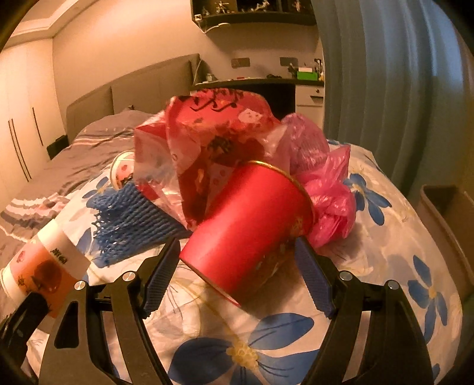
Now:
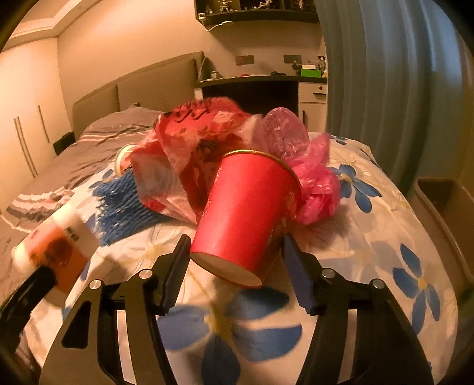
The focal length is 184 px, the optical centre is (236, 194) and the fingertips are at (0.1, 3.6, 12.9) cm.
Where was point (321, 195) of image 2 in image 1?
[336, 216]
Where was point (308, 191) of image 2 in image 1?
[322, 209]
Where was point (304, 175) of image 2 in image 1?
[319, 193]
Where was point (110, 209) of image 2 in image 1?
[107, 226]
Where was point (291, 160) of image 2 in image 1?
[307, 174]
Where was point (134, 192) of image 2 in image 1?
[134, 208]
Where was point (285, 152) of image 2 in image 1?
[301, 165]
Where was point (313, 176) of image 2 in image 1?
[329, 194]
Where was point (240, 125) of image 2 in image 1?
[266, 131]
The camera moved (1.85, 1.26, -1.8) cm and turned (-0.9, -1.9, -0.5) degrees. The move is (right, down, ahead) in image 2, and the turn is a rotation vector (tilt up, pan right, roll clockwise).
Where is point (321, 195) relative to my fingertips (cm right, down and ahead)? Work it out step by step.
Same point in image 1: (336, 216)
Lens distortion: too large to triangulate
Estimated depth ≈ 13.9 cm
Right of the camera ≈ 7.0 cm
Down from the camera ≈ 0.1 cm
Offset = (right, down, depth) − fingertips = (7.0, 0.1, 13.9) − (0.1, 3.6, 12.9) = (6.9, -3.5, 1.0) cm
Would closing now pinch that exact spot? no
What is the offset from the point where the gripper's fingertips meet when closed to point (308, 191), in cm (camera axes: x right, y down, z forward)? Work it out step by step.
Same point in image 1: (322, 209)
Lens distortion: too large to triangulate
Estimated depth ≈ 14.3 cm
Right of the camera ≈ 5.9 cm
Down from the camera ≈ -0.2 cm
Offset = (right, down, depth) − fingertips = (5.9, -0.2, 14.3) − (0.1, 3.6, 12.9) = (5.8, -3.8, 1.4) cm
Would closing now pinch that exact spot? no
